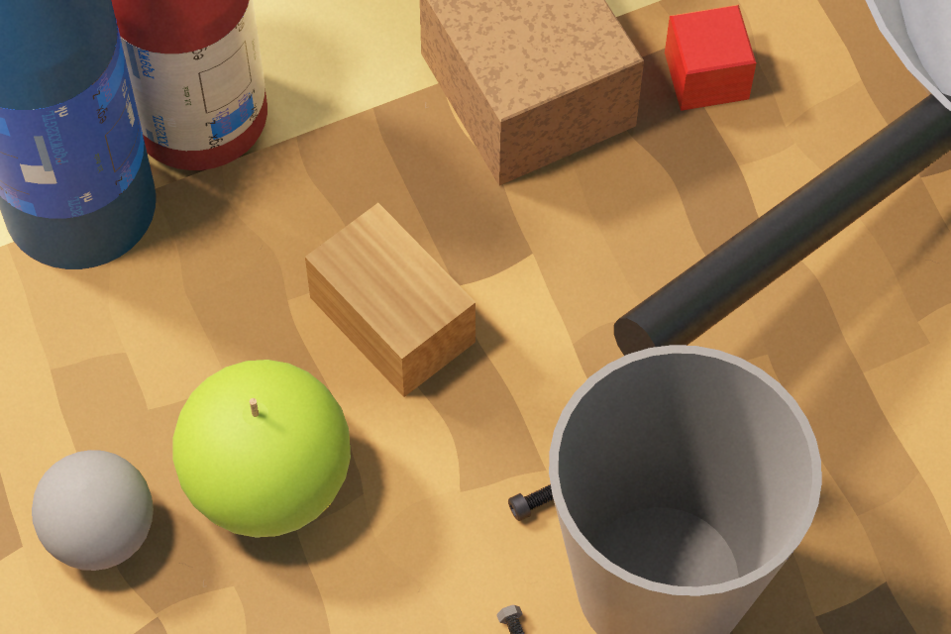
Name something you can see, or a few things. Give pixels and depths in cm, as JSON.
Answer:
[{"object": "cube", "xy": [709, 57], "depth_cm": 91.2}, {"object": "block", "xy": [391, 299], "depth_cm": 85.8}]

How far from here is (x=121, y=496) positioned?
0.815 m

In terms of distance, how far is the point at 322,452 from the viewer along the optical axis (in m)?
0.813

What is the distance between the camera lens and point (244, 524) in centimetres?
81.6

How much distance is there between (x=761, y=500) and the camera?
805 millimetres

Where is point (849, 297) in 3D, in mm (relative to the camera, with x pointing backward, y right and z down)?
(-896, 144, -7)

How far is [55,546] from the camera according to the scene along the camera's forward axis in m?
0.817

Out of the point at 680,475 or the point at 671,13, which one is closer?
the point at 680,475

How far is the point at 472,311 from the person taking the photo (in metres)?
0.862

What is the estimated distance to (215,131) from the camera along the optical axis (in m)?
0.899

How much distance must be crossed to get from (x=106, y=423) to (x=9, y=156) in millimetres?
109

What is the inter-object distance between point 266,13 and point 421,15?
76mm

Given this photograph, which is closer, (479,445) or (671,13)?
(479,445)

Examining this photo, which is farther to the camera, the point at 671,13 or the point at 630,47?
the point at 671,13

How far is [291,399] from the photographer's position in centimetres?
81.3

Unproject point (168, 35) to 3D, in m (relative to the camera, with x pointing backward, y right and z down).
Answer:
(-0.837, -0.110, -0.101)

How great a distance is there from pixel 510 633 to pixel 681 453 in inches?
3.49

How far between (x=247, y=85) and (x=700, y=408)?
0.738 feet
